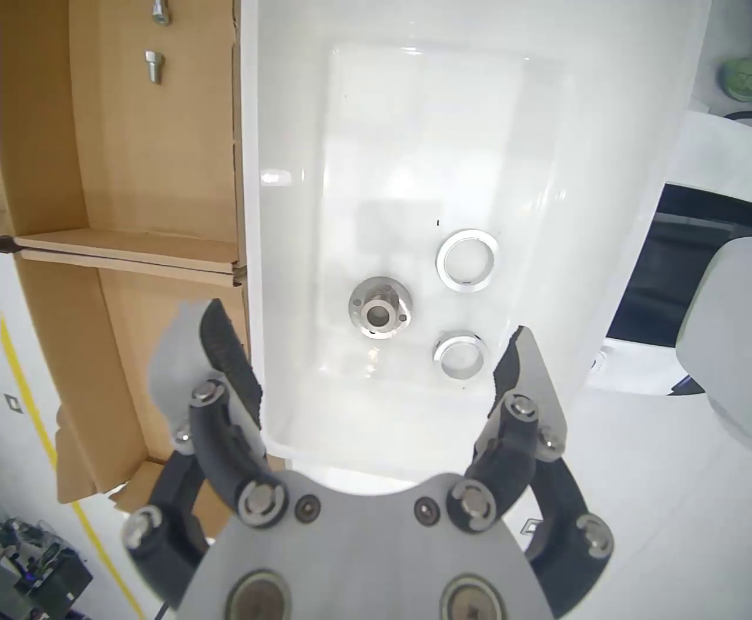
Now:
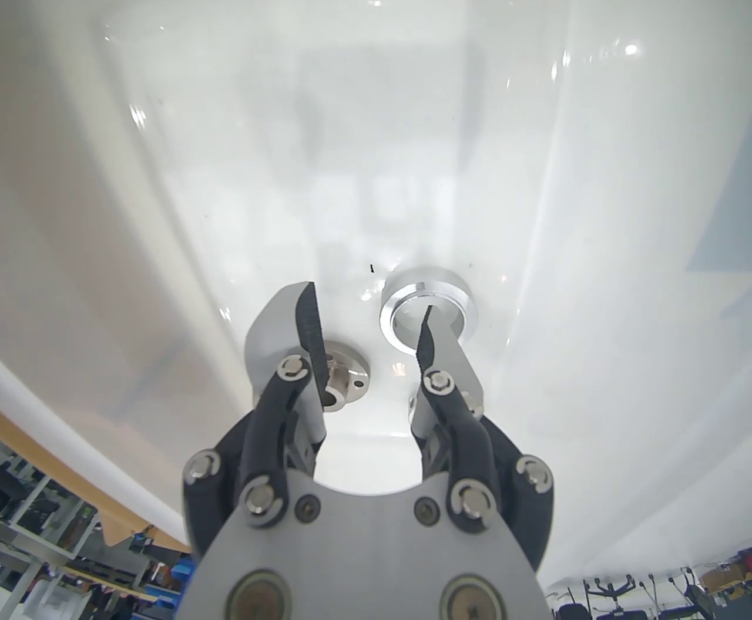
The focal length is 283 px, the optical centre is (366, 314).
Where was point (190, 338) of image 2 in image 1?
[280, 259]
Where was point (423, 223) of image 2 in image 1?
[476, 198]
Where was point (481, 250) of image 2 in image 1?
[507, 222]
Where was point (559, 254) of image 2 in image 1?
[552, 233]
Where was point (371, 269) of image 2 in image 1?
[437, 223]
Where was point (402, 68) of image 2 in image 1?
[483, 112]
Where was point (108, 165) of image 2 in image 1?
[290, 120]
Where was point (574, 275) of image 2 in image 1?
[560, 250]
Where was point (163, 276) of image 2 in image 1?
[286, 204]
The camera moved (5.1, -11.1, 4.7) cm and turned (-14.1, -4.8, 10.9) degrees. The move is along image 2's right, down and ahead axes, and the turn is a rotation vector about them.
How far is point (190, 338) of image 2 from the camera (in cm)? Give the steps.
Match in image 1: (280, 259)
Lens distortion: small
With the camera's turn undone = (280, 259) rotated by (14.1, 4.8, -10.9) degrees = (284, 201)
Shift in y = 201 - 338 = -137 px
Pixels from centre = 201 - 314 = -113 px
Depth = (focal length × move down - pixels from centre × move ahead) / shift = (283 × (-11.1) - (-113) × 4.7) / (-137) = (-3141.3 - (-531.1)) / (-137) = -2610.2 / (-137) = 19.1 cm
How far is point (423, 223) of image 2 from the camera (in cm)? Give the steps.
Match in image 1: (476, 198)
Lens distortion: small
With the camera's turn undone = (476, 198) rotated by (14.1, 4.8, -10.9) degrees = (488, 72)
Shift in y = 72 - 223 = -151 px
Pixels from centre = 72 - 314 = -242 px
Depth = (focal length × move down - pixels from centre × move ahead) / shift = (283 × (-11.1) - (-242) × 4.7) / (-151) = (-3141.3 - (-1137.4)) / (-151) = -2003.9 / (-151) = 13.3 cm
